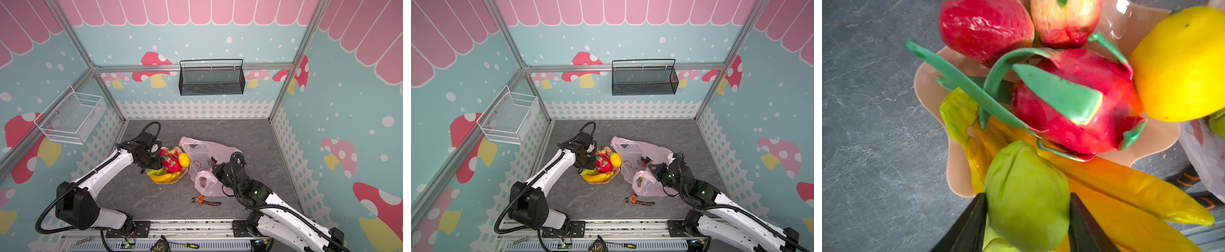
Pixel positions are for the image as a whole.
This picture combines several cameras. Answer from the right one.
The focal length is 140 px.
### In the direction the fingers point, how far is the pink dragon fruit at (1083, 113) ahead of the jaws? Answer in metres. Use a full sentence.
The forward offset of the pink dragon fruit at (1083, 113) from the gripper's fingertips along the gripper's axis is 0.024 m.

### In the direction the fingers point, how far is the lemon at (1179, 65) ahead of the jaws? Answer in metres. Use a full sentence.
The forward offset of the lemon at (1179, 65) from the gripper's fingertips along the gripper's axis is 0.040 m.

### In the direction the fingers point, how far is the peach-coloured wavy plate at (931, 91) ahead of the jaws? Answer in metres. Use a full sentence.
The forward offset of the peach-coloured wavy plate at (931, 91) from the gripper's fingertips along the gripper's axis is 0.058 m.

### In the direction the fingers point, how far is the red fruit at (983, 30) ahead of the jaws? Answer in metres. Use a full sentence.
The forward offset of the red fruit at (983, 30) from the gripper's fingertips along the gripper's axis is 0.047 m.

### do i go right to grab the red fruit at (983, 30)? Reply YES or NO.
NO.

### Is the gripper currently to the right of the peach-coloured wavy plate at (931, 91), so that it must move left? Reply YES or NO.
YES.

